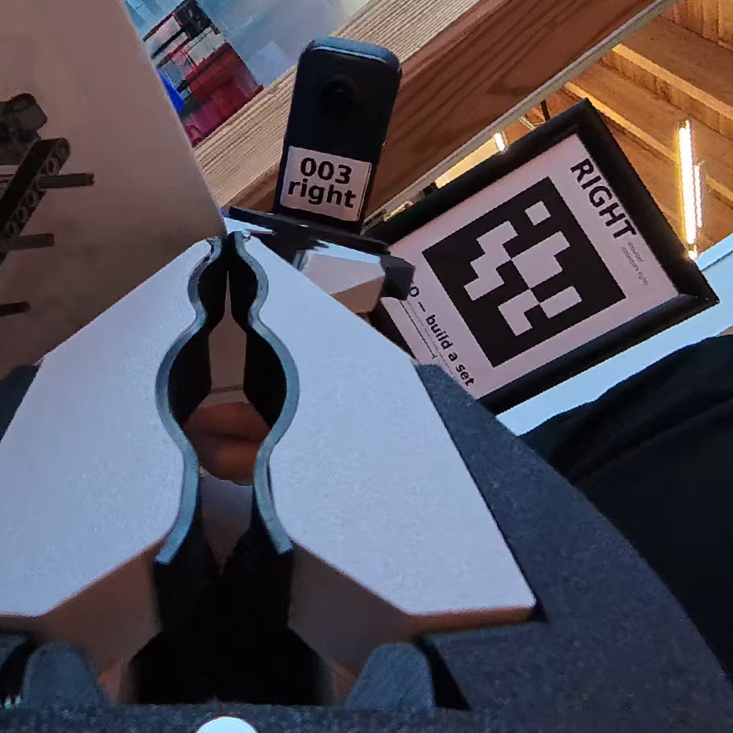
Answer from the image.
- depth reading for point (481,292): 748 mm
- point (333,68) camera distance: 271 mm
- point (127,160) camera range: 123 mm
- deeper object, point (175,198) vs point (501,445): point (175,198)
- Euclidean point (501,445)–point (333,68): 230 mm
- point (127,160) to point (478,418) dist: 85 mm
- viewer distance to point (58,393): 85 mm
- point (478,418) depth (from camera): 93 mm
